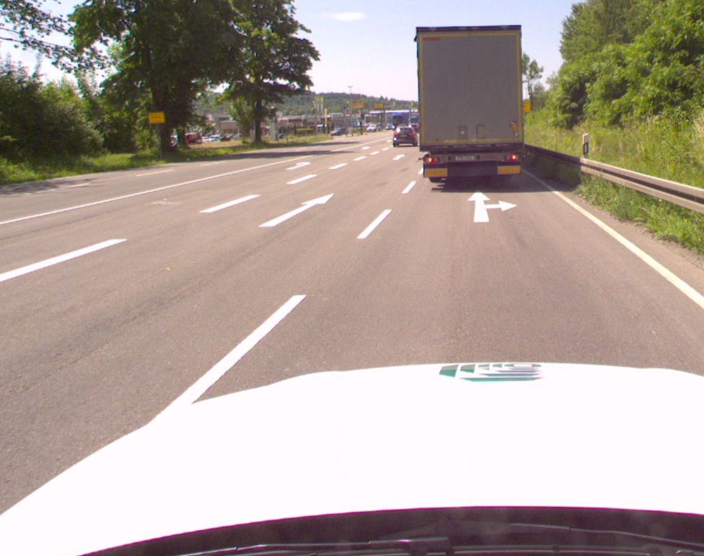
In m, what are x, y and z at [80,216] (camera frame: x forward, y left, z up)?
(13.13, 4.91, 1.26)

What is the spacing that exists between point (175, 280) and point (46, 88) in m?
33.6

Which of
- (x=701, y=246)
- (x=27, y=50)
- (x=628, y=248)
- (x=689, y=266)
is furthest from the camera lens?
(x=27, y=50)

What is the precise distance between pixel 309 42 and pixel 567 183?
50761 mm

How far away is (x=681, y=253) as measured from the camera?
6859mm

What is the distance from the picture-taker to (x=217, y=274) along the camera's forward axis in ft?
24.4

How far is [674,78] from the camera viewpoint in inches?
733

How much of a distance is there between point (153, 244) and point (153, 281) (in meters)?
2.39

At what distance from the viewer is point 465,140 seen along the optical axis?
48.0 feet

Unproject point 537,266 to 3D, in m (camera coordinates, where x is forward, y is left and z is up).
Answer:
(6.61, -1.99, 0.08)

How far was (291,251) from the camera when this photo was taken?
8429 millimetres

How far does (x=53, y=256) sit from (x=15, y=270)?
70 cm

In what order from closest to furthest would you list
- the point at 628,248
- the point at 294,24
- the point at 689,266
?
the point at 689,266 → the point at 628,248 → the point at 294,24

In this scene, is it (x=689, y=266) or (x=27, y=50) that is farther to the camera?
(x=27, y=50)

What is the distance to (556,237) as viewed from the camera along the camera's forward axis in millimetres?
8272

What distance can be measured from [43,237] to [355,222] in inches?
181

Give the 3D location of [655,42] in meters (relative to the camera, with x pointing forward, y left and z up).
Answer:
(20.70, -11.32, 8.43)

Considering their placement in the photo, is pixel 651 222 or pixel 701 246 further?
pixel 651 222

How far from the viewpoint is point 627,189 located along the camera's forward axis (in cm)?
984

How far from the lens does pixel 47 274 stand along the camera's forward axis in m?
8.05

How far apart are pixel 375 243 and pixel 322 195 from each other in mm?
6962

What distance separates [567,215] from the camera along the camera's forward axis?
10.0m
